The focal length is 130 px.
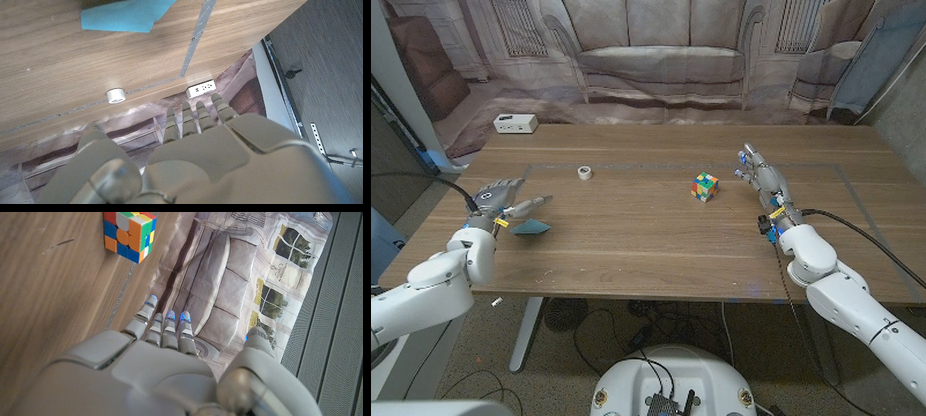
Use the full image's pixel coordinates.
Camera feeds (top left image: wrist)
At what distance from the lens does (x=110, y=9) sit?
0.402 ft

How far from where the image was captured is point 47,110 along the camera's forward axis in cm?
30.6

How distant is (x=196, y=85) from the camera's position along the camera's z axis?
0.620m

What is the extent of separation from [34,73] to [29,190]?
664 millimetres

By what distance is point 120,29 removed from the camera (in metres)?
0.147

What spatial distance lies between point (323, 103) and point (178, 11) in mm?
1657

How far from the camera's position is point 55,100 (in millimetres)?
267

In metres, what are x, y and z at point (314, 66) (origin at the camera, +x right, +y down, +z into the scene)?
(1.234, -0.324, 1.146)

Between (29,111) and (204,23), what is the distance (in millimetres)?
399

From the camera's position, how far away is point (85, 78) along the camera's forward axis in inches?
8.90

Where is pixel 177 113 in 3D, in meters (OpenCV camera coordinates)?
(-0.005, 0.041, 0.684)

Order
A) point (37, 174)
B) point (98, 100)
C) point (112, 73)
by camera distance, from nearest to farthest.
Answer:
point (112, 73) → point (98, 100) → point (37, 174)

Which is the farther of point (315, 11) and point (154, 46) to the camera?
point (315, 11)

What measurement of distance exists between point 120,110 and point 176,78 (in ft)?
1.139

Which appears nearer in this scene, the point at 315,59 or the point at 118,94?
the point at 118,94

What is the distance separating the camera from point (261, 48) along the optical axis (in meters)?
1.546

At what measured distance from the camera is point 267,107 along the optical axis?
147.1 centimetres

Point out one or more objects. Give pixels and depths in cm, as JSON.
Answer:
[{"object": "note", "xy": [126, 16], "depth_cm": 13.5}]
